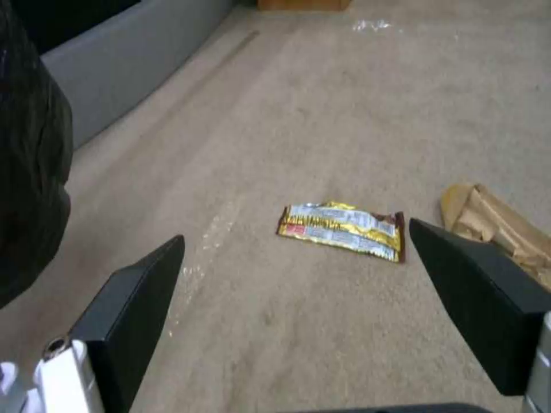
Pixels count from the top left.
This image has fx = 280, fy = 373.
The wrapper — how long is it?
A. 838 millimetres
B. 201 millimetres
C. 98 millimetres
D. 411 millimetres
B
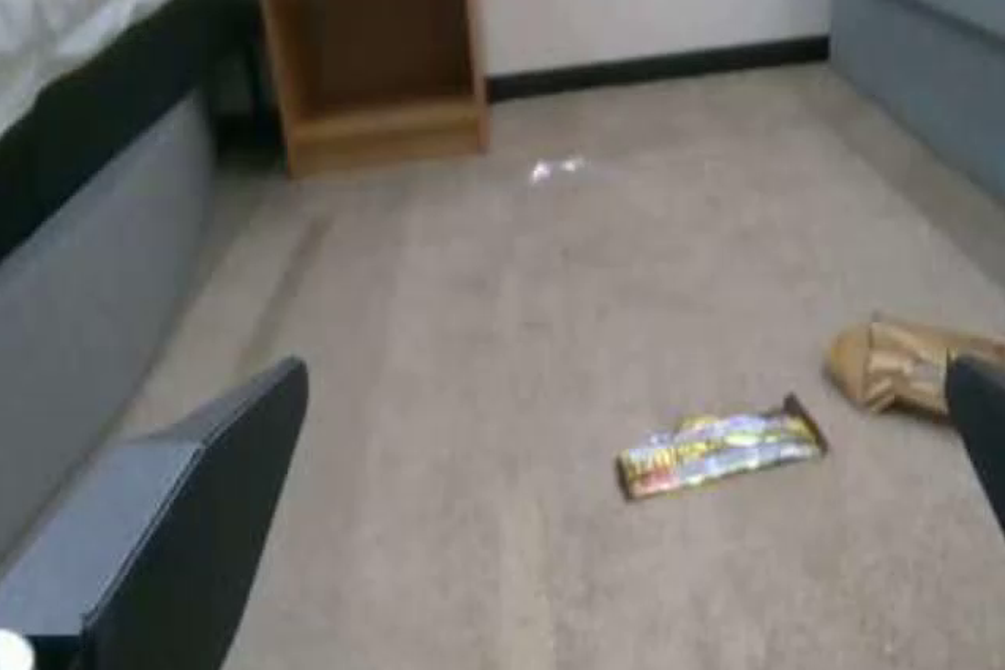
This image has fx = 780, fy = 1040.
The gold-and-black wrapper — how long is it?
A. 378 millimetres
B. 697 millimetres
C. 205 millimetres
C
